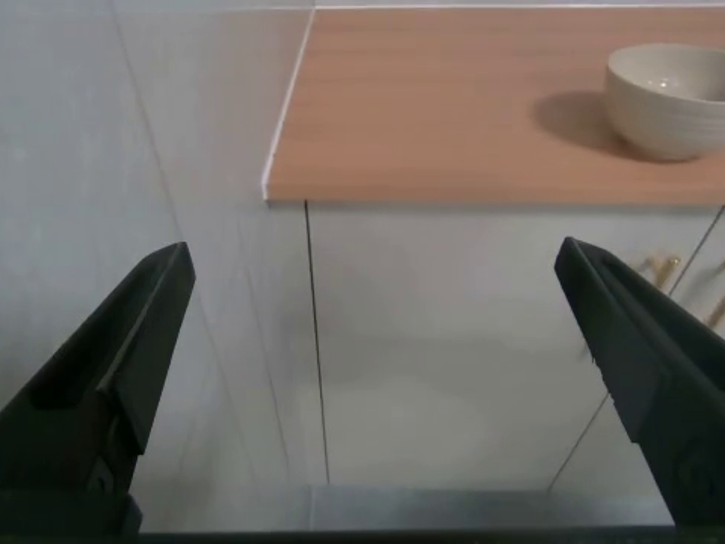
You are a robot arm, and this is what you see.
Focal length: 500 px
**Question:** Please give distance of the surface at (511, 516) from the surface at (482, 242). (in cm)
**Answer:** about 71.8 cm

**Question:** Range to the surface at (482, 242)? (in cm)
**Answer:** about 48.6 cm

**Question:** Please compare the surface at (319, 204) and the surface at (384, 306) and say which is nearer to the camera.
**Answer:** the surface at (319, 204)

